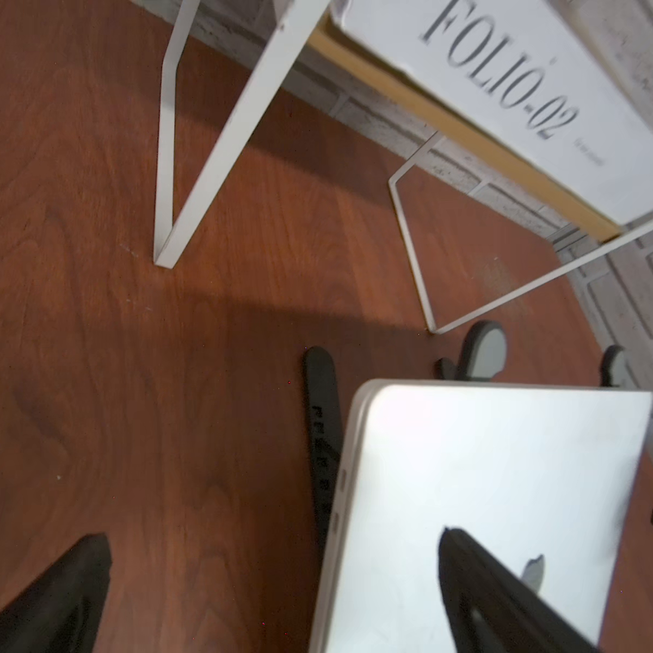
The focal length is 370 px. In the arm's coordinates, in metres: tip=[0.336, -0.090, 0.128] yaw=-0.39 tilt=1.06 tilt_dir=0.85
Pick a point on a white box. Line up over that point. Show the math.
White box: at (496, 55)
Going straight down, the gripper lands at: (160, 547)
Gap right in the image ≈ 0.060 m
Gap up in the image ≈ 0.157 m
Image right, in the arm's axes = (cos(yaw), sin(yaw)) = (cos(-0.39), sin(-0.39)) = (0.925, -0.380)
Image up, in the arm's axes = (-sin(yaw), cos(yaw)) = (0.380, 0.925)
Move = gap right * image right + gap up * image up = 0.060 * (0.925, -0.380) + 0.157 * (0.380, 0.925) = (0.115, 0.122) m
Target = tip + move = (0.336, -0.090) + (0.115, 0.122) = (0.451, 0.032) m
Distance to move = sqrt(0.115^2 + 0.122^2) = 0.168 m
Lined up before moving (within 0.02 m)? 0.168 >= 0.02, so no
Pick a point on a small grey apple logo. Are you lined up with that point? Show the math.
Small grey apple logo: at (536, 570)
Going straight down, the gripper lands at: (160, 547)
Gap right in the image ≈ 0.182 m
Gap up in the image ≈ -0.012 m
Image right, in the arm's axes = (cos(yaw), sin(yaw)) = (cos(-0.39), sin(-0.39)) = (0.925, -0.380)
Image up, in the arm's axes = (-sin(yaw), cos(yaw)) = (0.380, 0.925)
Move = gap right * image right + gap up * image up = 0.182 * (0.925, -0.380) + (-0.012) * (0.380, 0.925) = (0.164, -0.080) m
Target = tip + move = (0.336, -0.090) + (0.164, -0.080) = (0.500, -0.170) m
Distance to move = sqrt(0.164^2 + (-0.080)^2) = 0.182 m
Lined up (within 0.02 m)? 0.182 >= 0.02, so no
